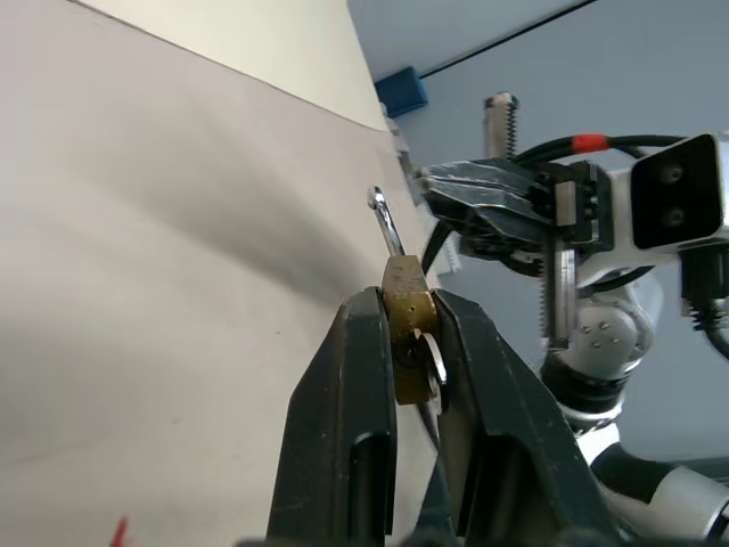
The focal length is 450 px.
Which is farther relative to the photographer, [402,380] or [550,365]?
[550,365]

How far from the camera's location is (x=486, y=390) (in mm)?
67

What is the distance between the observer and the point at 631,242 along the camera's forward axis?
19.3 cm

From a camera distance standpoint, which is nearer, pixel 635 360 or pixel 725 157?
pixel 725 157

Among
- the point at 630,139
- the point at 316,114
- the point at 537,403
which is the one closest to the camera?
the point at 537,403

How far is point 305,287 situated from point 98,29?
7.42 inches

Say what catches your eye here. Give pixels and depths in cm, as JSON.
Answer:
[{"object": "brass padlock", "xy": [408, 313], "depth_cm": 9.1}, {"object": "key", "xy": [434, 367], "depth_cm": 8.1}]

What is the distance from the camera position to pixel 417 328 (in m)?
0.09

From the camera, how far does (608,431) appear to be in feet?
1.16

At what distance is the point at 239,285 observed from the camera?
0.827ft

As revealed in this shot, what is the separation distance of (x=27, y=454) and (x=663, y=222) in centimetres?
24.1

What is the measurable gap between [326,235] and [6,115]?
0.24 meters

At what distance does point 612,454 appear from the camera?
34.8cm

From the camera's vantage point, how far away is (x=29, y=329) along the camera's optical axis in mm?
144

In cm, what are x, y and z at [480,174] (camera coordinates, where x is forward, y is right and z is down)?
(16.9, 4.4, -3.8)

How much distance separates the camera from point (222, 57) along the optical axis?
0.31 m

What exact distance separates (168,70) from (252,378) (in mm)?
179

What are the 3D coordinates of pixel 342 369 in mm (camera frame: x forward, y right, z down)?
(69, -3, 14)
